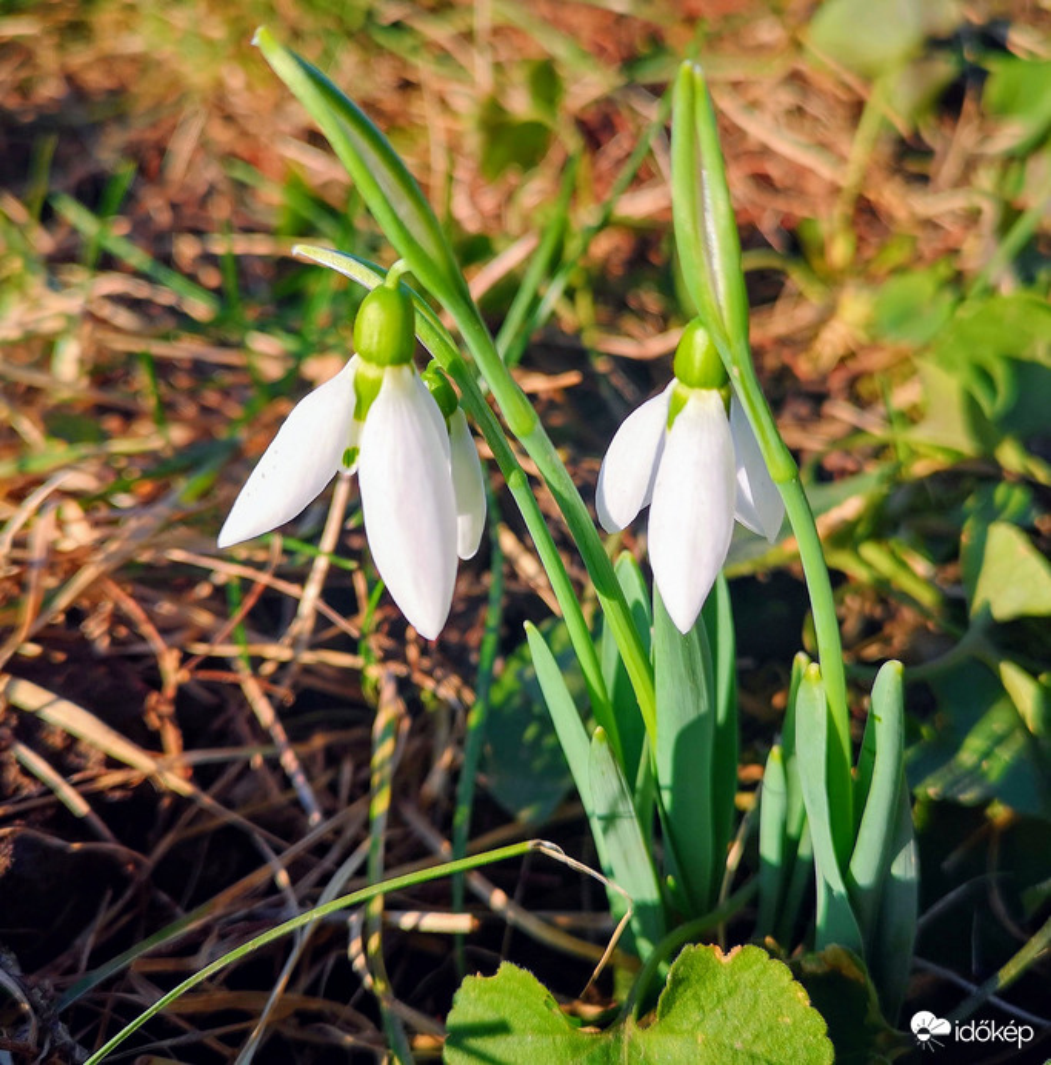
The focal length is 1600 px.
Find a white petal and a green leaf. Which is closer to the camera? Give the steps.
White petal: at (410, 499), depth ≈ 13.3 cm
Green leaf: at (679, 1030), depth ≈ 15.4 cm
Compare the depths: 13.3 < 15.4
Closer to the camera: white petal
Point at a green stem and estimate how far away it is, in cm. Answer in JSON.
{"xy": [565, 504], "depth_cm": 14.9}
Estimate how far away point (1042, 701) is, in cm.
17.6
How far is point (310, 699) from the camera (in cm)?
22.6
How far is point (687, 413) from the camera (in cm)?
13.8
